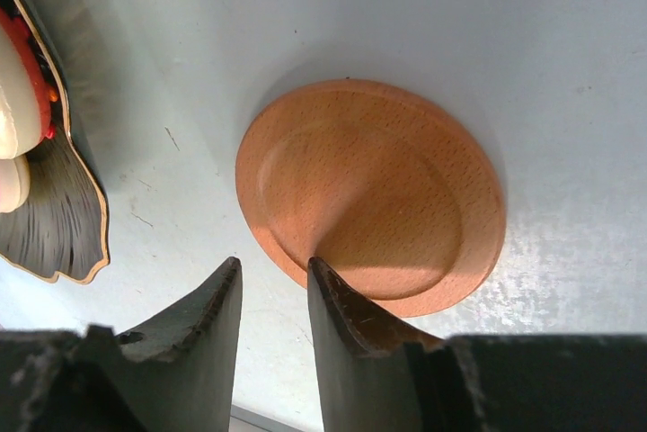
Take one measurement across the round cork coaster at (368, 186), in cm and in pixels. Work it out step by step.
Real span ≈ 8.7 cm
Opposite edges: (238, 152), (503, 235)
Span in pixels = √((503 − 238)² + (235 − 152)²) = 278 px
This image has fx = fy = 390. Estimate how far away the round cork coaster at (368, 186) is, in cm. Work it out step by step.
Depth = focal length × real span ÷ span in pixels = 390 × 8.7 ÷ 278 = 12.2 cm
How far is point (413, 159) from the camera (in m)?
0.11
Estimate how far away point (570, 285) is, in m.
0.11
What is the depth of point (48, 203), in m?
0.22
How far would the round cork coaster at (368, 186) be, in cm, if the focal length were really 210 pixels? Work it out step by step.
Depth = focal length × real span ÷ span in pixels = 210 × 8.7 ÷ 278 = 6.6 cm
